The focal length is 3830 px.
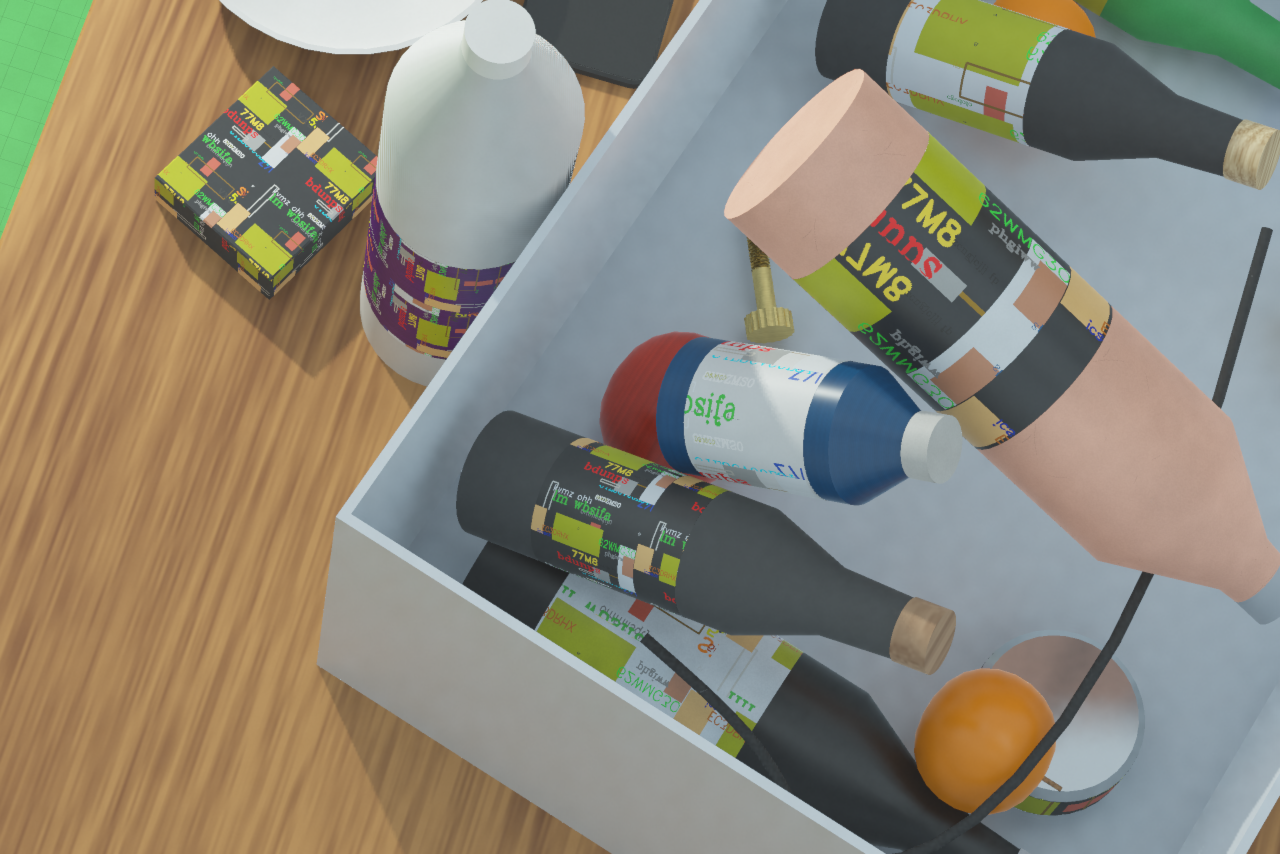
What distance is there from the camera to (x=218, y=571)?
183.6cm

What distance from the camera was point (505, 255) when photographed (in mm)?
1729

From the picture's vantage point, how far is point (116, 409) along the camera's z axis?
185.8 centimetres

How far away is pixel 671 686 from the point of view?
69.44 inches

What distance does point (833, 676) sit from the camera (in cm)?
178.4

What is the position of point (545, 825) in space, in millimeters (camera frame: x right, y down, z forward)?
(-45, 189, 1812)

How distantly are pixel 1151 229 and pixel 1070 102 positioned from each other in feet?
0.460

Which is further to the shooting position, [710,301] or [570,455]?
[710,301]

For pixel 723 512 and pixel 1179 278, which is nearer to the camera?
pixel 723 512

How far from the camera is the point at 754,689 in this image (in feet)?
5.782

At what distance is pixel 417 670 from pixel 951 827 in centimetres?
25.3

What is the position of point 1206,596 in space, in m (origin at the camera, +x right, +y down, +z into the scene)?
(0.279, 0.084, 1.887)

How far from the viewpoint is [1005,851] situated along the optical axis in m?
1.776

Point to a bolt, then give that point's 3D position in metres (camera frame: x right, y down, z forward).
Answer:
(767, 313), at (0.063, -0.056, 1.886)

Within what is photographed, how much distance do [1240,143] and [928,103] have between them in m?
0.159

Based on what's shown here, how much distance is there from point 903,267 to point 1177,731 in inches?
13.16

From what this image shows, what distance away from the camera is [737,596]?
1675 millimetres

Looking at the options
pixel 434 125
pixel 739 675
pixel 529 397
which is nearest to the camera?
pixel 434 125
